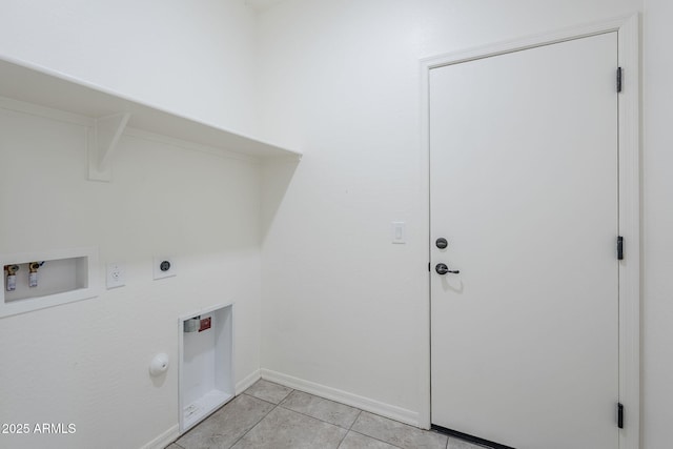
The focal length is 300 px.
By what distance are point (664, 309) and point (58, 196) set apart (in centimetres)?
245

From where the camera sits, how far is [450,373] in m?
1.67

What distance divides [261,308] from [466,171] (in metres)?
1.71

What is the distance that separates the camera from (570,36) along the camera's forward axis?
1.38m

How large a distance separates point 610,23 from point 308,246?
1.90 m

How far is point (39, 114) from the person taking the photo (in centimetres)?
113

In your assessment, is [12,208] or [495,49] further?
[495,49]

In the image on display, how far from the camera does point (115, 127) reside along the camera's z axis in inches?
49.1

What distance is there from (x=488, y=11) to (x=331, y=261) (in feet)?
5.41

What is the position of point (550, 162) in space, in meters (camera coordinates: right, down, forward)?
(1.03, -0.30, 1.43)

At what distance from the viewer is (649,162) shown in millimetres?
1245

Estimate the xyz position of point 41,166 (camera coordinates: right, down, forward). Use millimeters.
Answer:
(-1147, -225, 1152)

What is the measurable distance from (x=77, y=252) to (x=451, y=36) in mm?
2102

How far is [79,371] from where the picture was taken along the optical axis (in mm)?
1261

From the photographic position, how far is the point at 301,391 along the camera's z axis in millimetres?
2078

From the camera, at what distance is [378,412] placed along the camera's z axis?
71.9 inches

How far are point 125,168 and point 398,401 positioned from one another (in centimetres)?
195

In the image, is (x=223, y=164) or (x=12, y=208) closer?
(x=12, y=208)

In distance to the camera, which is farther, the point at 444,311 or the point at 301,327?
the point at 301,327

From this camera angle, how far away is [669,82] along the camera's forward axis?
1104 mm

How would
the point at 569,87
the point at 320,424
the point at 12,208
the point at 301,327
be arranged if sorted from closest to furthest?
1. the point at 12,208
2. the point at 569,87
3. the point at 320,424
4. the point at 301,327

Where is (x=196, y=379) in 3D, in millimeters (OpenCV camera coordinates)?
(-895, 986, 1890)

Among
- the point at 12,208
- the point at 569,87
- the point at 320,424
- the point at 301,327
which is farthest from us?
the point at 301,327
